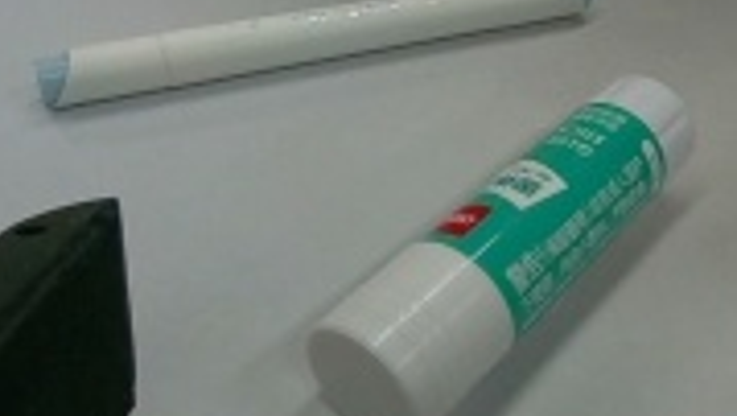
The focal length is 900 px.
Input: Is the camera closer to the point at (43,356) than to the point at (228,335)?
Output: Yes
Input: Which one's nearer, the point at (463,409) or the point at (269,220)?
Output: I'd say the point at (463,409).
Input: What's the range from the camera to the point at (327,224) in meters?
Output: It's about 0.191 m away.
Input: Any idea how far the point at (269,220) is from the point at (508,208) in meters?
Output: It comes to 0.054 m.
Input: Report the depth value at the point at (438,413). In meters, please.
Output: About 0.147 m from the camera.
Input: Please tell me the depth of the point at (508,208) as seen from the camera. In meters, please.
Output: 0.164 m from the camera.
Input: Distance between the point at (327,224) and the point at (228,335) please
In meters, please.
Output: Looks like 0.034 m.
